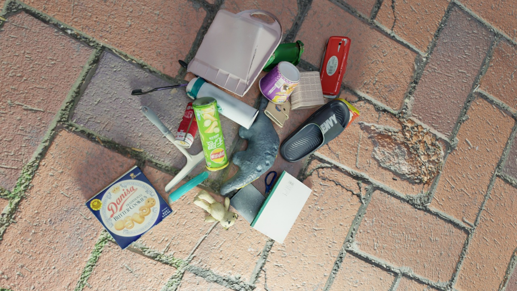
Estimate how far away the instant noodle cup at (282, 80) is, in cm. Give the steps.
Edges: (264, 97), (297, 68)
True size across the line of sight ≈ 13.6 cm
Size in pixels = sqrt((297 - 264)^2 + (97 - 68)^2) = 44 px
Focal length ≈ 370 px
Depth = focal length * true size / size in pixels = 370 * 13.6 / 44 = 114.4 cm
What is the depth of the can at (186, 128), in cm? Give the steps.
Edges: (191, 102), (177, 143)
True size across the line of sight ≈ 13.0 cm
Size in pixels = sqrt((191 - 177)^2 + (143 - 102)^2) = 43 px
Depth = focal length * true size / size in pixels = 370 * 13.0 / 43 = 111.9 cm
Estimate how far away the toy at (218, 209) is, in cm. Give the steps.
Edges: (193, 201), (237, 217)
True size across the line of sight ≈ 14.5 cm
Size in pixels = sqrt((237 - 193)^2 + (217 - 201)^2) = 47 px
Depth = focal length * true size / size in pixels = 370 * 14.5 / 47 = 114.1 cm
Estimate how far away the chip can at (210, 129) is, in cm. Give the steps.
Edges: (203, 97), (219, 169)
True size across the line of sight ≈ 22.2 cm
Size in pixels = sqrt((219 - 203)^2 + (169 - 97)^2) = 74 px
Depth = focal length * true size / size in pixels = 370 * 22.2 / 74 = 111.0 cm
